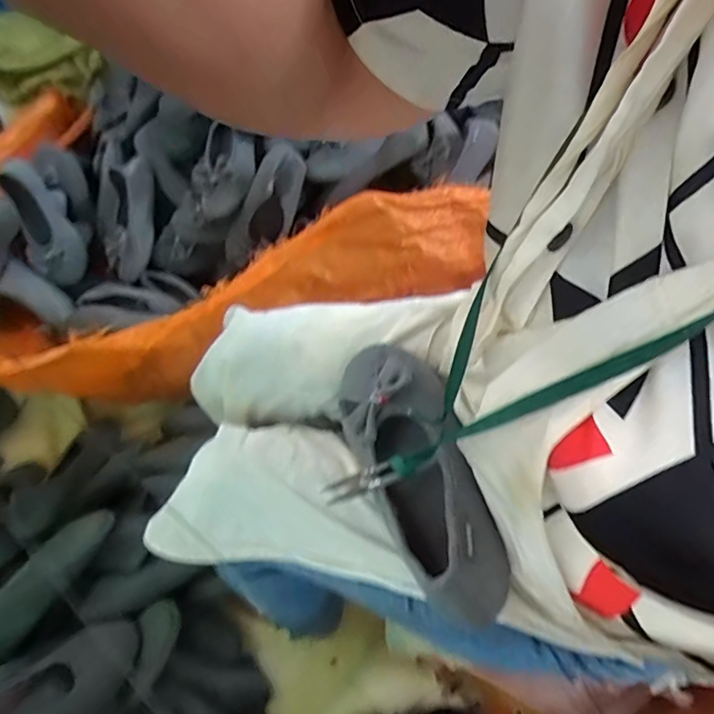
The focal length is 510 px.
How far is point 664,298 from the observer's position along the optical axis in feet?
0.611

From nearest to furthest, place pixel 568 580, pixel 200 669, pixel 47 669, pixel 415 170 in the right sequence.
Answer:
pixel 568 580 → pixel 47 669 → pixel 200 669 → pixel 415 170

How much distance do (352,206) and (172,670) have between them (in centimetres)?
69.1

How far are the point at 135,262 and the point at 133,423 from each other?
0.320m

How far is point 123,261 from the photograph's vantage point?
3.272 ft

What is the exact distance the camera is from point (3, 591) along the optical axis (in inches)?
27.10

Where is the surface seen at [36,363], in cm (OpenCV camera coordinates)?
(-46.3, 1.0, 73.3)

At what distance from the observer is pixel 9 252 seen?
1.039 m

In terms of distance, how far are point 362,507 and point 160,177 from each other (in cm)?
84.9

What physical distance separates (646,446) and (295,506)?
314mm

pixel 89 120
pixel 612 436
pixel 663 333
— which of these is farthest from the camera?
pixel 89 120

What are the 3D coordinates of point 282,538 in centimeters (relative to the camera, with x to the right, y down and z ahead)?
(-6.6, 15.9, 44.5)

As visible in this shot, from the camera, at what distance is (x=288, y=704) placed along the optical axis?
2.462 ft

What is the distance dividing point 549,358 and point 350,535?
260 millimetres

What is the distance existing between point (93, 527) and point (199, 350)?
0.987 feet

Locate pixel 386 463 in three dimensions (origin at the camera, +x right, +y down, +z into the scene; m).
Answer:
(0.024, 0.088, 0.421)

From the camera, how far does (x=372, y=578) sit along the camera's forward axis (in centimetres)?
42.8

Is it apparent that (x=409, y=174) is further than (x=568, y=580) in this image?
Yes

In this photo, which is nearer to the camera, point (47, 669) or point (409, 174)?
point (47, 669)

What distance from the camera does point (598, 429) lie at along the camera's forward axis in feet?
0.721

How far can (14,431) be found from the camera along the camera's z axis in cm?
95.7

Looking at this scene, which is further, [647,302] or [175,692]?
[175,692]

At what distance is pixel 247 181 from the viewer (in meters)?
0.869
